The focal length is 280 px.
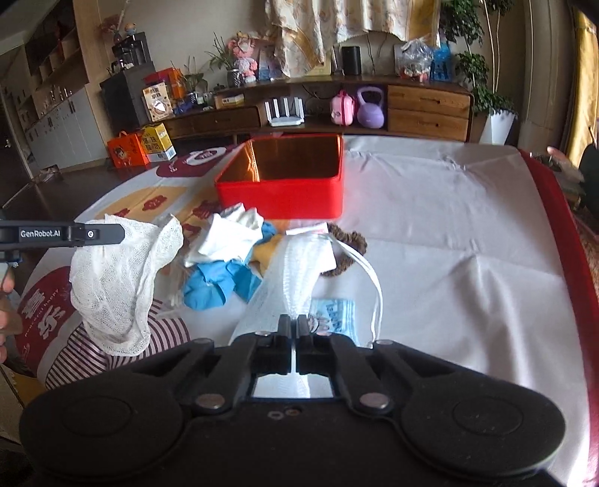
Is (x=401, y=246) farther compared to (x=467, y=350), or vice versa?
(x=401, y=246)

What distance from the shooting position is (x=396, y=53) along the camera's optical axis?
1.363m

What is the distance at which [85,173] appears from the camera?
244.4 centimetres

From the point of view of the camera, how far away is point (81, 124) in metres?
2.167

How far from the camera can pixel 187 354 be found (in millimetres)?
78

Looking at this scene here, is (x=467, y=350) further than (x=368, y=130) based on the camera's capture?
No

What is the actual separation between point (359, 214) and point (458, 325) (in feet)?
0.680

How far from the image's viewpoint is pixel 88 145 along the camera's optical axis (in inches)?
93.08

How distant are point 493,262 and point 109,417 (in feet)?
1.181

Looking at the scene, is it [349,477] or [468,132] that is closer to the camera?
[349,477]

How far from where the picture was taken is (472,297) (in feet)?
0.804

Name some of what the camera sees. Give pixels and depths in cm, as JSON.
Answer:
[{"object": "crumpled blue cloth", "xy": [217, 284], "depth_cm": 28.5}, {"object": "printed blue packet", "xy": [336, 314], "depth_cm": 25.8}, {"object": "gauze cloth", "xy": [120, 284], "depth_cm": 22.2}, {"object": "red tin", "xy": [280, 194], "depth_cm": 36.3}, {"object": "striped pink cloth", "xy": [94, 355], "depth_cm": 24.8}]

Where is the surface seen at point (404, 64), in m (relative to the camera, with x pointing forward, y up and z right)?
(1.277, 1.134, 0.658)

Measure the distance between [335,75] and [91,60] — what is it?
2426 mm

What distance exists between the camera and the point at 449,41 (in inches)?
43.69

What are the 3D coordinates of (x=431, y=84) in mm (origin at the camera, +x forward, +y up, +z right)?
(1248, 985, 801)

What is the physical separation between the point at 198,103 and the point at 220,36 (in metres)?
0.588

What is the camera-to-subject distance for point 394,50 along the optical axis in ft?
4.467
